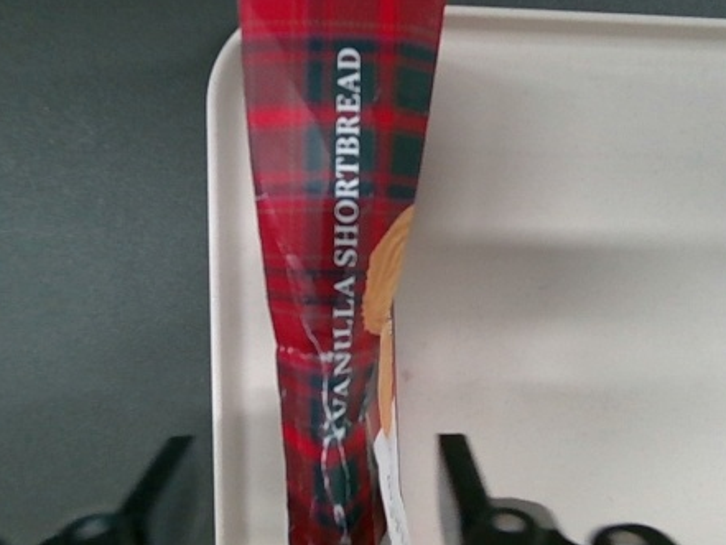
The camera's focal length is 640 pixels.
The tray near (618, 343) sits 14.1 centimetres from the gripper's fingertips.
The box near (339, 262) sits 6.9 centimetres from the gripper's fingertips.
